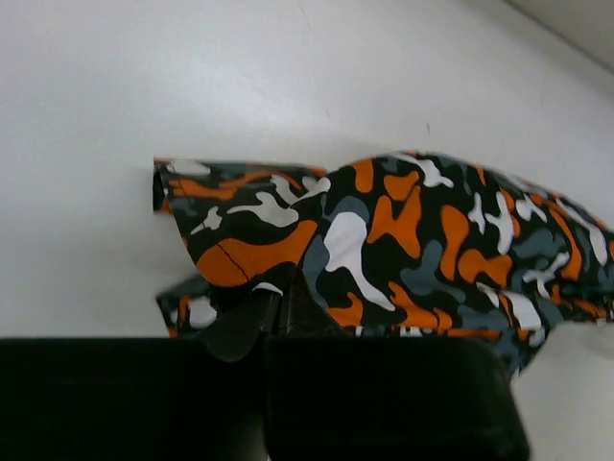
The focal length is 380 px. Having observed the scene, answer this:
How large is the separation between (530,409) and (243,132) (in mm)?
581

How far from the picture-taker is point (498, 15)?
1.448ft

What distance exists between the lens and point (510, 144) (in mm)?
478

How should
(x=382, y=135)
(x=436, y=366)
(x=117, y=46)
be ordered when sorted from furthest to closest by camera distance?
1. (x=382, y=135)
2. (x=117, y=46)
3. (x=436, y=366)

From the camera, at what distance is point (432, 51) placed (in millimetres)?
425

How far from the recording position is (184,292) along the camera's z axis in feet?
1.261

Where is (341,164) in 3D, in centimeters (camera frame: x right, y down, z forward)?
(4.5, -7.6, 41.3)

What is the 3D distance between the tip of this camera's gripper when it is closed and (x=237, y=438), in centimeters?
9.1

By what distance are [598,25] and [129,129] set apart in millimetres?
511

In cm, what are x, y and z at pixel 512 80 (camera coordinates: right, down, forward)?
(26.4, -19.1, 46.4)

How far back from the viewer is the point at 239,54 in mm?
365

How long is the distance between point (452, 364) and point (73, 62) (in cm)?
39.5

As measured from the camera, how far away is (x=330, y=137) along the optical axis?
0.405 m

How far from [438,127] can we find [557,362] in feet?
1.359

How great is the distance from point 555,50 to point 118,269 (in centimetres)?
57.2

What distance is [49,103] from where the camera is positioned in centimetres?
32.5

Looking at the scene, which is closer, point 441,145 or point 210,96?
point 210,96

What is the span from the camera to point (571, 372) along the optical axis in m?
0.581

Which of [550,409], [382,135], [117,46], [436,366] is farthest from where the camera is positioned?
[550,409]

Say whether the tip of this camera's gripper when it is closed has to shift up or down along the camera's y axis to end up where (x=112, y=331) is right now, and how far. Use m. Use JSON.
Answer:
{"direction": "down", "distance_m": 0.080}

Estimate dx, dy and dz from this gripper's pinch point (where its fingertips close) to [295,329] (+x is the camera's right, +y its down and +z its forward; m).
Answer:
(0.004, 0.005, -0.065)

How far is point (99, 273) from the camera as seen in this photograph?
14.05 inches

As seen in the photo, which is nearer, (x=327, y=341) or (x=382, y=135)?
(x=327, y=341)

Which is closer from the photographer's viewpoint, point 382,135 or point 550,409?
point 382,135

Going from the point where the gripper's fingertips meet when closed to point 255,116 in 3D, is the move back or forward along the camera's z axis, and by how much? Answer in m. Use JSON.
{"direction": "forward", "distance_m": 0.229}

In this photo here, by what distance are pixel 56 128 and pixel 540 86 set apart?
55.2cm

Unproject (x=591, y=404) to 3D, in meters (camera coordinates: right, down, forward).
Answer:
(0.473, 0.277, 0.607)
